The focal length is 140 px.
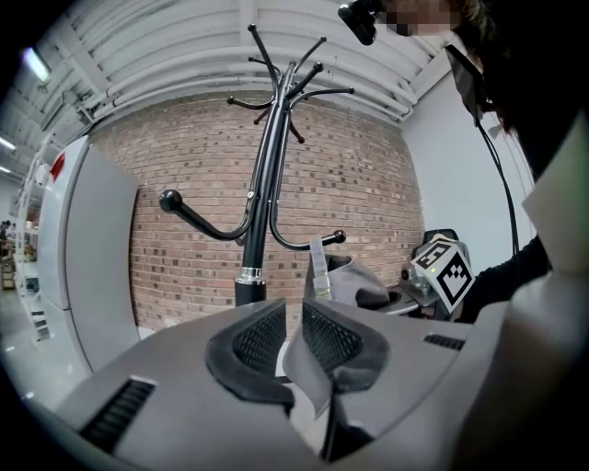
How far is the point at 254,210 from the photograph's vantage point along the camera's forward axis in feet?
0.680

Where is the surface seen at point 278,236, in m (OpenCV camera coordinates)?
(-0.024, 0.006, 0.220)

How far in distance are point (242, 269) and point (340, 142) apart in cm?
133.8

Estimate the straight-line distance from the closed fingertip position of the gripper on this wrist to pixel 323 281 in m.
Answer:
0.076

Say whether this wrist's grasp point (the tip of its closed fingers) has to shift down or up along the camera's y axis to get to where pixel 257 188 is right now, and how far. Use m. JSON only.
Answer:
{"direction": "up", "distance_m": 0.125}

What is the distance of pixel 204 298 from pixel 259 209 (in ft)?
2.986

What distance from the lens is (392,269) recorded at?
1.051 metres

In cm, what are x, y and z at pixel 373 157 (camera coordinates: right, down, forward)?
(76.5, -72.6, 113.8)

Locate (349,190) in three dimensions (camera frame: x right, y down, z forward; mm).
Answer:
(443, -336, 1039)

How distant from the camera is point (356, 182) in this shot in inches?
41.81

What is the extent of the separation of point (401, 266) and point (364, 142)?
1.247 m

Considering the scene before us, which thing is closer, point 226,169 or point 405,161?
point 226,169

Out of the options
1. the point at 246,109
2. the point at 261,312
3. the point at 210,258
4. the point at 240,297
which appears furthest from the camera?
the point at 246,109

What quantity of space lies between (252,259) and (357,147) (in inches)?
55.19

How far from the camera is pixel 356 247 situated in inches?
39.44

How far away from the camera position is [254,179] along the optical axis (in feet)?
0.697

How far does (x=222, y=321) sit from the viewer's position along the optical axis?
0.227ft

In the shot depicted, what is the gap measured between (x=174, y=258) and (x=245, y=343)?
1.055 metres

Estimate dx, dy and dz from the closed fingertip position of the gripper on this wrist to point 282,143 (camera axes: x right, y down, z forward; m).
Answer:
(-0.029, -0.232, 0.137)

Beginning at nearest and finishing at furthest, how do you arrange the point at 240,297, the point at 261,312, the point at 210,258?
1. the point at 261,312
2. the point at 240,297
3. the point at 210,258

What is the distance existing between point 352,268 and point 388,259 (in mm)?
1145

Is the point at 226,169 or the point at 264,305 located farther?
the point at 226,169

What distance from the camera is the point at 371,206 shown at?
1.067m

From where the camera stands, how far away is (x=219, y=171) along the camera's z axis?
875 millimetres

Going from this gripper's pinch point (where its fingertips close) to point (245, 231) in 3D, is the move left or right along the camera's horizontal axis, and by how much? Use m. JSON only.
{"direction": "left", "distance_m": 0.076}

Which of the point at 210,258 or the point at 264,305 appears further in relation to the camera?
the point at 210,258

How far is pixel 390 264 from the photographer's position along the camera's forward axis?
1.052 metres
